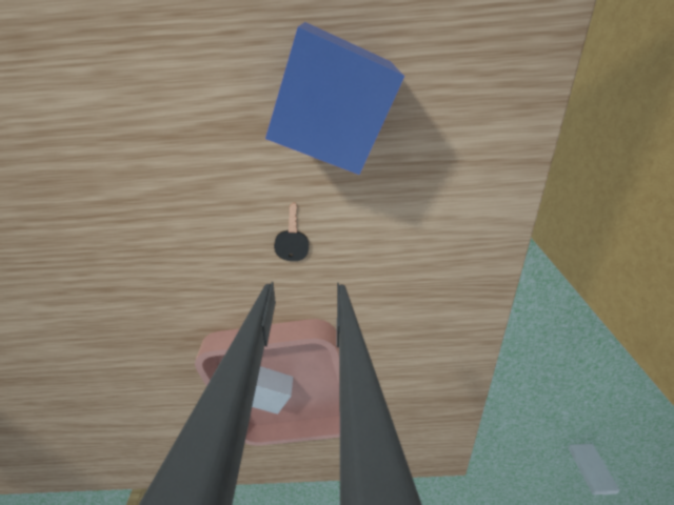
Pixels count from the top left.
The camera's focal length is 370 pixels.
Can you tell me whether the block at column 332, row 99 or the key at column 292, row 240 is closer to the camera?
The block.

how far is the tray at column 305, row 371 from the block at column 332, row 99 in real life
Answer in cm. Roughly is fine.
Approximately 28 cm.

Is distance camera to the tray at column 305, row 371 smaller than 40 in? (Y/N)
Y.

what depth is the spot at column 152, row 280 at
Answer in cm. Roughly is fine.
Approximately 31 cm.

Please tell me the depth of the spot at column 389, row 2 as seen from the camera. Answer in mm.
Approximately 204 mm.

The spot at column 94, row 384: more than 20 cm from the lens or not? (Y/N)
Y.

